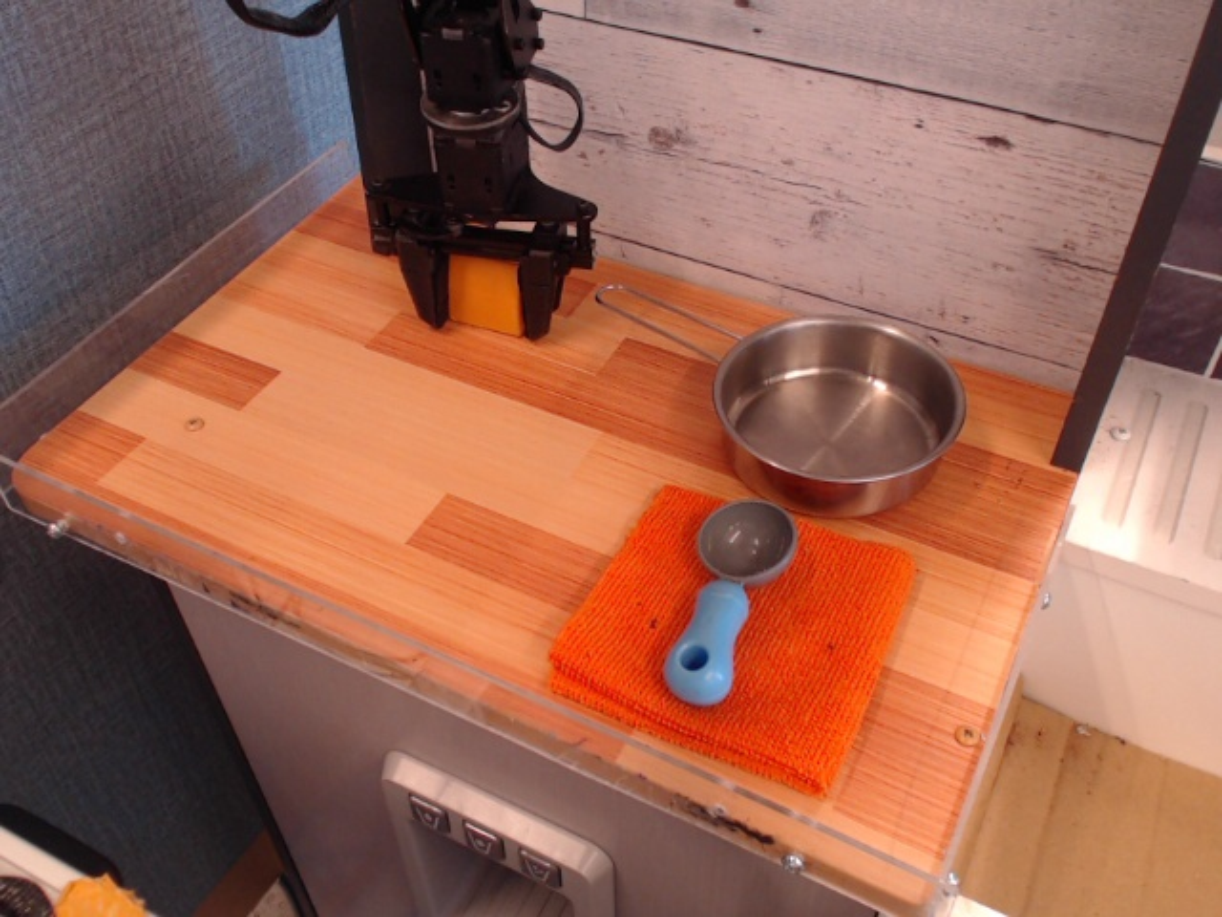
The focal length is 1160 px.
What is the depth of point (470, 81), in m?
0.46
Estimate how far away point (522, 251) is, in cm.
51.5
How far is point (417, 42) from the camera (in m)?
0.46
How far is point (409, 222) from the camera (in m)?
0.52
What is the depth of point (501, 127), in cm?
46.5
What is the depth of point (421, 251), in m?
0.51
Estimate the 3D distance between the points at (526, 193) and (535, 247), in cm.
2.5
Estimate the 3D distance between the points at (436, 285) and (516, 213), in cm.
6.3
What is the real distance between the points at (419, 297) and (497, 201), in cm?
6.7
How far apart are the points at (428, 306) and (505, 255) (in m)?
0.05
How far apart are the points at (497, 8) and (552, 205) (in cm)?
8.3
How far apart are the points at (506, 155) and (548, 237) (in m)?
0.04
